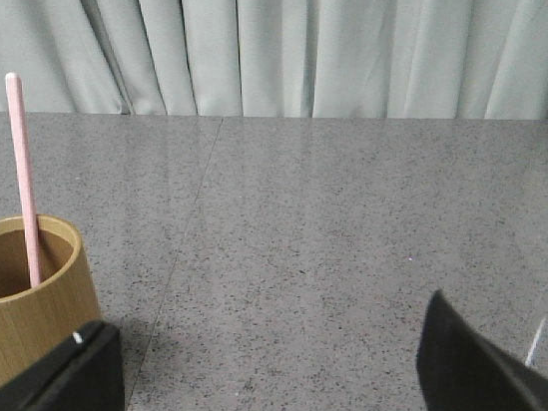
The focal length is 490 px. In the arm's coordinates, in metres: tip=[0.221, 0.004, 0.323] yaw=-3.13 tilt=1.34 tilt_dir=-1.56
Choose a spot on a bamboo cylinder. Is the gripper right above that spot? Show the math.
Bamboo cylinder: at (8, 323)
Going straight down, the gripper lands: below the image
Gap right in the image ~ -0.141 m
Gap up in the image ~ 0.110 m
Image right, in the arm's axes = (cos(yaw), sin(yaw)) = (cos(-3.13), sin(-3.13)) = (-1.000, -0.012)
Image up, in the arm's axes = (-sin(yaw), cos(yaw)) = (0.012, -1.000)
Move = gap right * image right + gap up * image up = -0.141 * (-1.000, -0.012) + 0.110 * (0.012, -1.000) = (0.142, -0.108) m
Target = tip + move = (0.221, 0.004) + (0.142, -0.108) = (0.363, -0.104) m
Distance to move = sqrt(0.142**2 + (-0.108)**2) = 0.178 m
Lined up (within 0.02 m)? 0.178 >= 0.02, so no
